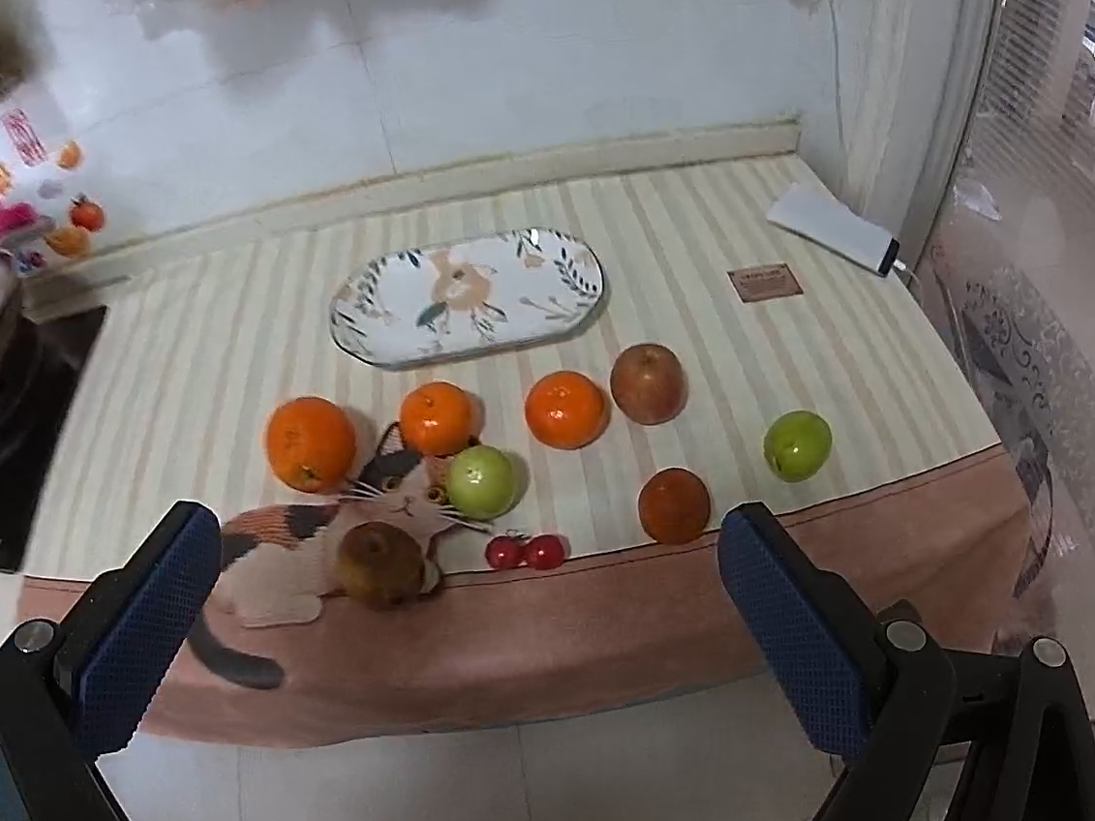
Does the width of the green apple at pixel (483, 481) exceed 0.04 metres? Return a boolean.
true
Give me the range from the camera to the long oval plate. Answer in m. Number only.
0.64
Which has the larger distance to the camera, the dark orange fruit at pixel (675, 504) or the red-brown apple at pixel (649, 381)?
red-brown apple
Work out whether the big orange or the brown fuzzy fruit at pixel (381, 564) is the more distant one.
big orange
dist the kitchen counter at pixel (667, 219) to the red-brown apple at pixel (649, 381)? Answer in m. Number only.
0.29
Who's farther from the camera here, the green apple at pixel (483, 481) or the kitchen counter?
kitchen counter
